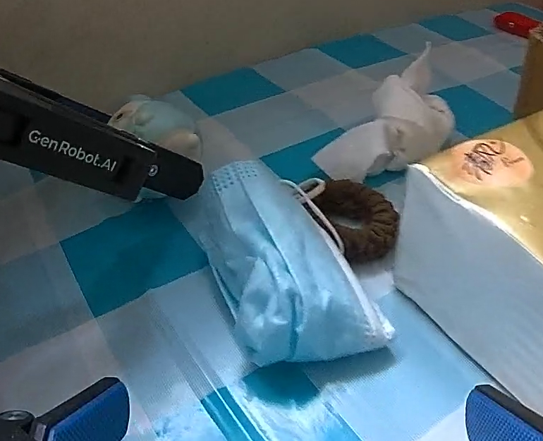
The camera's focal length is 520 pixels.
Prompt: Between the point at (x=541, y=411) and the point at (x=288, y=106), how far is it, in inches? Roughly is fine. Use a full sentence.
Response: The vector from the point at (x=288, y=106) to the point at (x=541, y=411) has a length of 9 in.

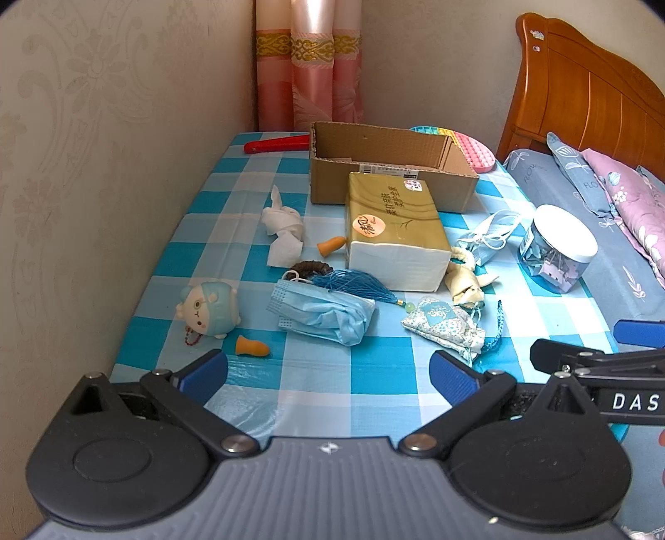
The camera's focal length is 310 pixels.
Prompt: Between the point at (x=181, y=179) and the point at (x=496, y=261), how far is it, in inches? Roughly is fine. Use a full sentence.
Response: The vector from the point at (x=496, y=261) to the point at (x=181, y=179) has a length of 17 in.

